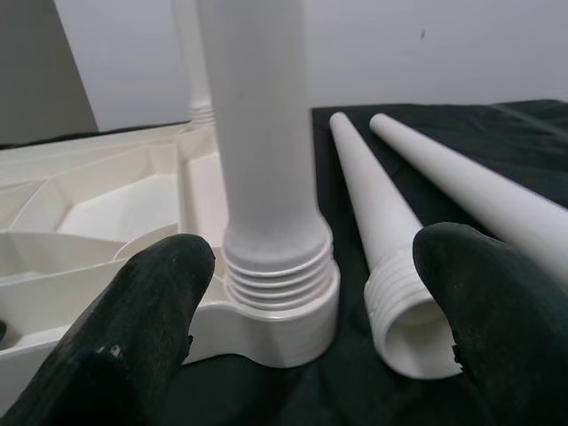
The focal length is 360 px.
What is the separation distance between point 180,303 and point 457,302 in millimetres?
62

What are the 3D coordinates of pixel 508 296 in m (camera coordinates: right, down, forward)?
(0.041, 0.016, 0.065)

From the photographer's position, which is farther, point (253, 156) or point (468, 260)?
point (253, 156)

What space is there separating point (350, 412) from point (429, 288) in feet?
0.230

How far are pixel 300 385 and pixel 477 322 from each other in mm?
101

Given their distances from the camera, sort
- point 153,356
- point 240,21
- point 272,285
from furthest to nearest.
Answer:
point 272,285
point 240,21
point 153,356

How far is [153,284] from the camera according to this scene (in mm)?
70

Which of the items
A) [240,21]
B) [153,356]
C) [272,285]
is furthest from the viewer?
[272,285]

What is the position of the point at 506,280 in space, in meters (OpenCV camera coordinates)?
(0.042, 0.013, 0.067)

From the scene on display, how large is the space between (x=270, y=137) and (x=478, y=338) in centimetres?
8.1

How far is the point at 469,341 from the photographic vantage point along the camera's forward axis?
7.7cm

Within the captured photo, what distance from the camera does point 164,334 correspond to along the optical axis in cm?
6.8

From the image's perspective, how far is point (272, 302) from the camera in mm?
144

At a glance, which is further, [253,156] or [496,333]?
[253,156]

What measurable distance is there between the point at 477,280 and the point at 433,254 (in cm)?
1.8

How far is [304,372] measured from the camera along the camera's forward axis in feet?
0.522

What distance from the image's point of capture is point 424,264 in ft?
0.318

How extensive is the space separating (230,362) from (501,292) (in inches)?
5.21

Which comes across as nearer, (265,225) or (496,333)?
(496,333)

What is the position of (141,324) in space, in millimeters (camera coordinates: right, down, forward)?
(-25, 20, 62)

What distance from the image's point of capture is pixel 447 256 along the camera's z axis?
0.279 feet

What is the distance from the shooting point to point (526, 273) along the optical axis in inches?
2.66

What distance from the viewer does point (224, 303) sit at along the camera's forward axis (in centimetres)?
15.4
